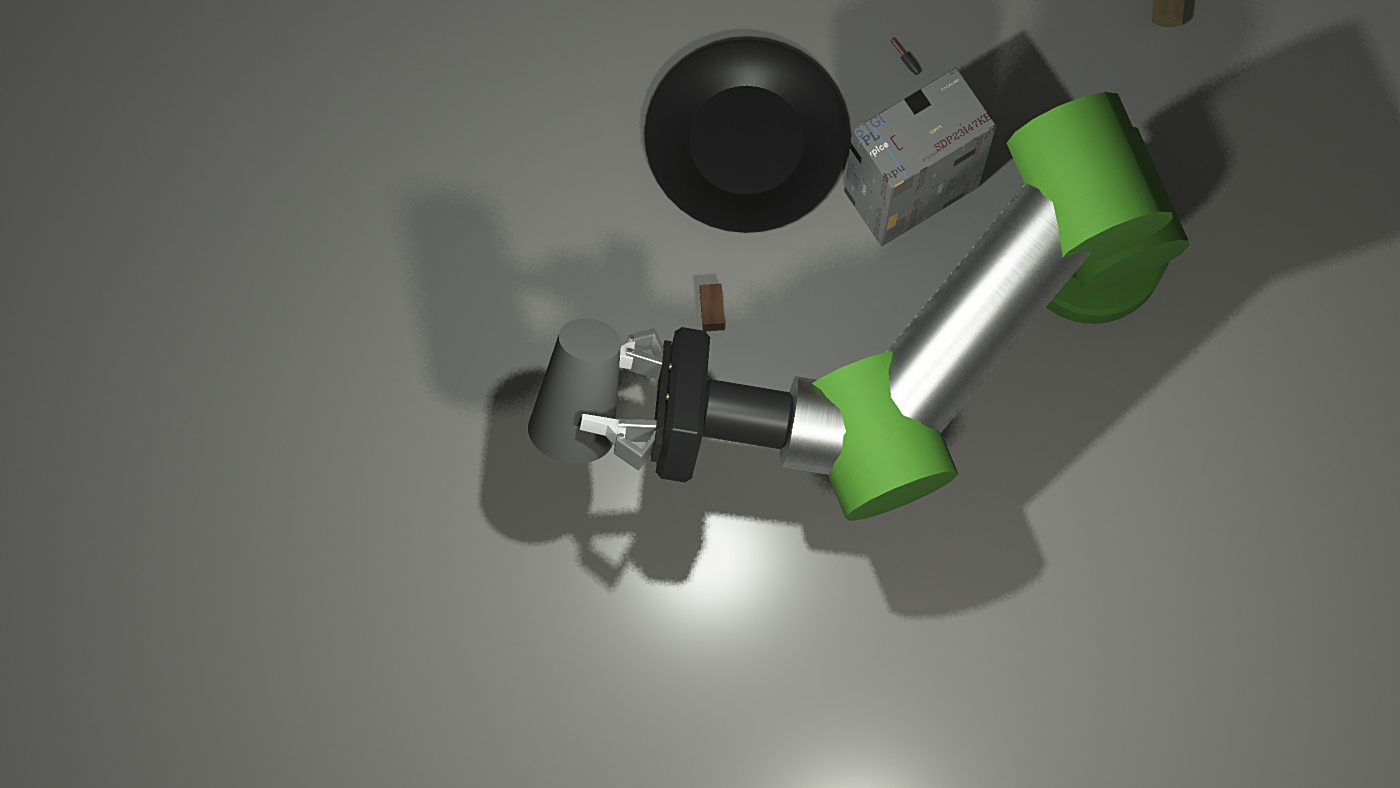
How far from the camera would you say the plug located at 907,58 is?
approximately 2.4 metres
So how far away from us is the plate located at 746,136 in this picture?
approximately 2.4 metres
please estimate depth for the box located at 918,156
approximately 2.2 metres
